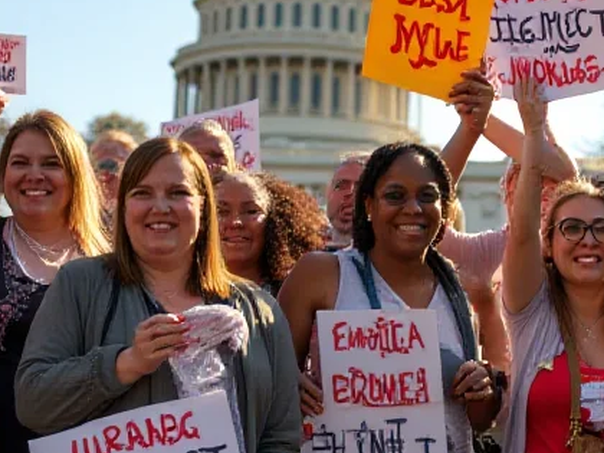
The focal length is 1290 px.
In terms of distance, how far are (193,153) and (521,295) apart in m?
1.20

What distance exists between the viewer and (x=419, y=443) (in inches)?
157

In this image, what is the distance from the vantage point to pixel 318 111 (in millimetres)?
77754

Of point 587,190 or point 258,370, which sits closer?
point 258,370

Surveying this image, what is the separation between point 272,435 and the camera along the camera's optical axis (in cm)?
361

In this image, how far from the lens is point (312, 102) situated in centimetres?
7824

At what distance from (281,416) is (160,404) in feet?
1.31

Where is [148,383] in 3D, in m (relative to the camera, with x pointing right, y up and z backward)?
(-0.41, -0.42, -3.44)

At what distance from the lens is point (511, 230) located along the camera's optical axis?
4.25 meters

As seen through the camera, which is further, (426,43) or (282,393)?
(426,43)

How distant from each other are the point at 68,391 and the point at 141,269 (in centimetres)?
43

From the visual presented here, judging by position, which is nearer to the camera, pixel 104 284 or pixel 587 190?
pixel 104 284

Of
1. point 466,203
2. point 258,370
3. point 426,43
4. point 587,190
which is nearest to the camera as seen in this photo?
point 258,370

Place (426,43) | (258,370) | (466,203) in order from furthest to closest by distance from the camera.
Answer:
(466,203)
(426,43)
(258,370)

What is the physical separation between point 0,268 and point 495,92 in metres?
2.00

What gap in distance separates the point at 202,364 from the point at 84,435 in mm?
359

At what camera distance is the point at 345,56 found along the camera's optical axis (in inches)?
3081

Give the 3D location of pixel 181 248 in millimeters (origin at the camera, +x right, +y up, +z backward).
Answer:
(-333, -60, -3586)

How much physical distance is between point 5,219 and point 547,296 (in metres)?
1.85

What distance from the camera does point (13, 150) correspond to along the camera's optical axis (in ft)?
14.3

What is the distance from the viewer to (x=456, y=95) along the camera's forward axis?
4.76 metres

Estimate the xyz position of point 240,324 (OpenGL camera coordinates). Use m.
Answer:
(-0.16, -0.26, -3.46)

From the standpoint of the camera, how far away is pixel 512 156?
5075mm
